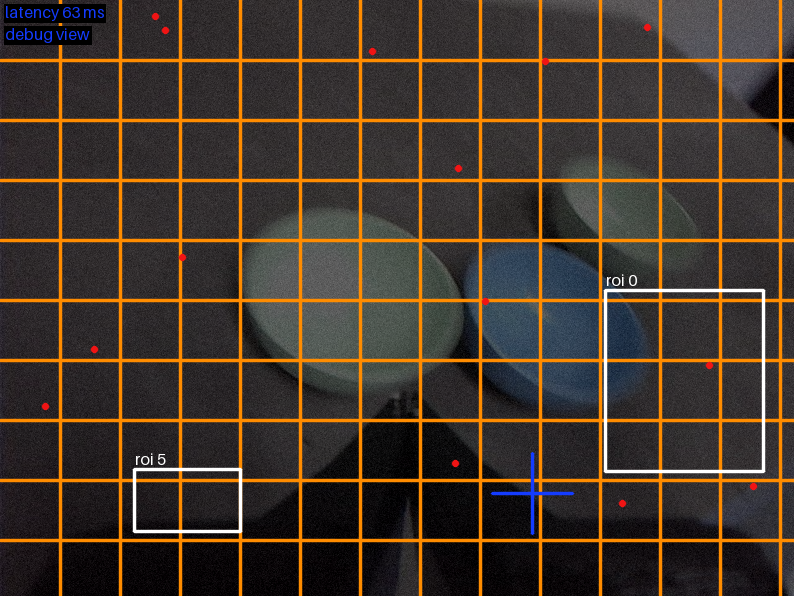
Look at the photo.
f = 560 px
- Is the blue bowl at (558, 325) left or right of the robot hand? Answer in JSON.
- {"value": "right"}
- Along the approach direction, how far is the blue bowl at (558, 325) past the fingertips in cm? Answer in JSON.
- {"value_cm": 29.9}
